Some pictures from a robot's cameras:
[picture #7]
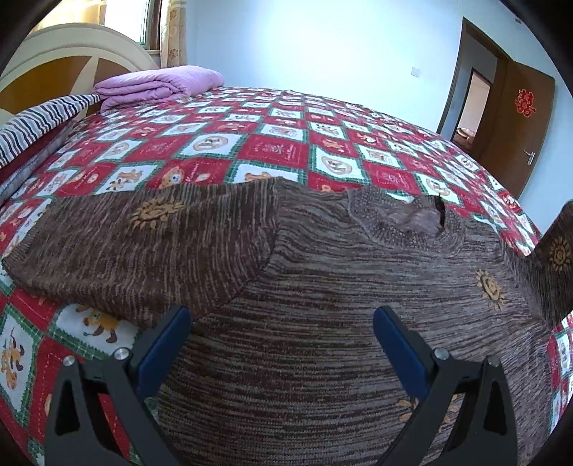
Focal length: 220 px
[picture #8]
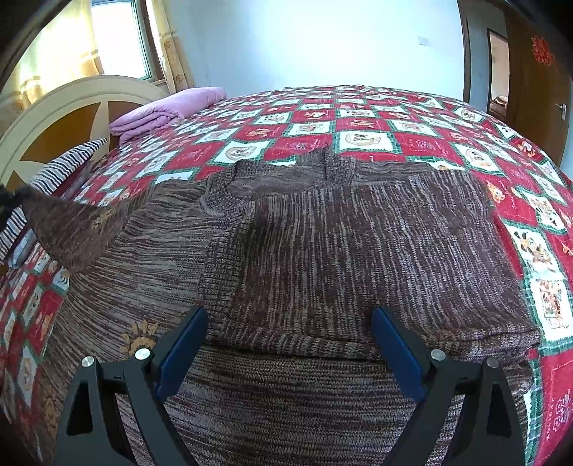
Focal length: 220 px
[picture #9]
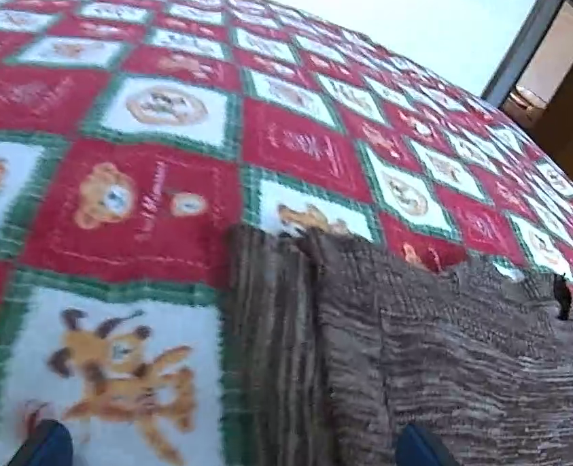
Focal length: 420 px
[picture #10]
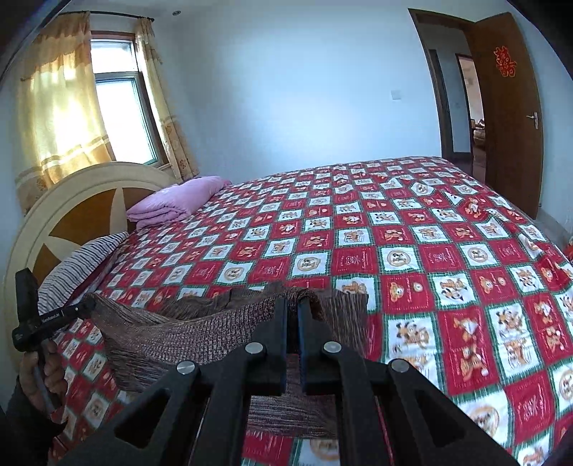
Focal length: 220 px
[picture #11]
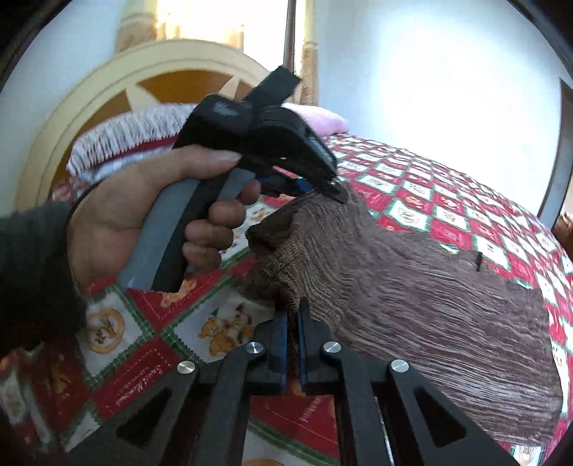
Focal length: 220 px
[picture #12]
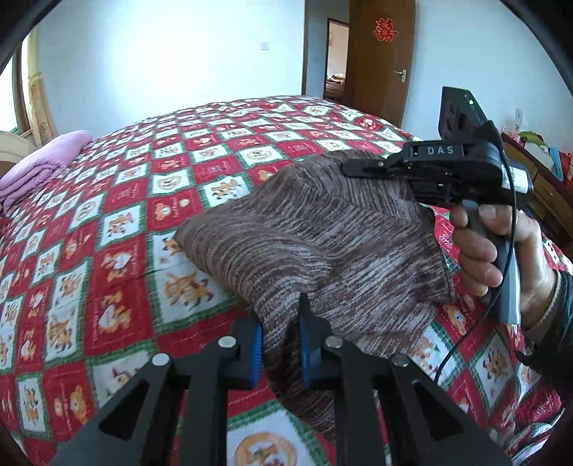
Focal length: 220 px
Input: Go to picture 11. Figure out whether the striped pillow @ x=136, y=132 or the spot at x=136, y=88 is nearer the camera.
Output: Should be the striped pillow @ x=136, y=132.
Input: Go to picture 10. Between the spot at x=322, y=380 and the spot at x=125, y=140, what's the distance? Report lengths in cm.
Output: 196.6 centimetres or so.
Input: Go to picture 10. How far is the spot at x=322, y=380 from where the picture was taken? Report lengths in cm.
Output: The depth is 6.4 centimetres.
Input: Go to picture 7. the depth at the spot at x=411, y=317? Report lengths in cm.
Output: Its depth is about 13.8 centimetres.
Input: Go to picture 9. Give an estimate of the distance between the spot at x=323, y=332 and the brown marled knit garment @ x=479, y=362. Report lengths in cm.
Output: I'd say 9.9 centimetres.
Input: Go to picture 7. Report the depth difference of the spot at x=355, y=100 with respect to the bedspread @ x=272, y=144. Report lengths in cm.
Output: About 125.0 centimetres.
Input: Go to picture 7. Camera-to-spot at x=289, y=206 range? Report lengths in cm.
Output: The spot at x=289, y=206 sits about 19.3 centimetres away.
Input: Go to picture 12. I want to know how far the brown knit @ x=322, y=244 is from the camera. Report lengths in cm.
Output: About 17.6 centimetres from the camera.
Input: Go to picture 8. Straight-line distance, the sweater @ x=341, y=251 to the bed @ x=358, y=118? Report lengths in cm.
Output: I'd say 35.8 centimetres.
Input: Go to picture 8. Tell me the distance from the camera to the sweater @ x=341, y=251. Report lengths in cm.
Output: 14.2 centimetres.
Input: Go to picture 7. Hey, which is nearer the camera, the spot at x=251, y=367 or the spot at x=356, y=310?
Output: The spot at x=251, y=367.
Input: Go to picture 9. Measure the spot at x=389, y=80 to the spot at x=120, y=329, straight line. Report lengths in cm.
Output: Estimated: 67.3 centimetres.
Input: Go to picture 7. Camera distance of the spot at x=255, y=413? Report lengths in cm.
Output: Around 8.8 centimetres.
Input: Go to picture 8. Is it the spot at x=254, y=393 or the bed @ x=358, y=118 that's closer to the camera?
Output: The spot at x=254, y=393, I think.
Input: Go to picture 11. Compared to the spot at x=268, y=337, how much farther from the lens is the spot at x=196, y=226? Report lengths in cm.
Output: The spot at x=196, y=226 is 3.5 centimetres farther back.
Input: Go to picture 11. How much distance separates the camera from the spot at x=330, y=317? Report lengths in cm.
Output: The camera is 17.4 centimetres from the spot at x=330, y=317.
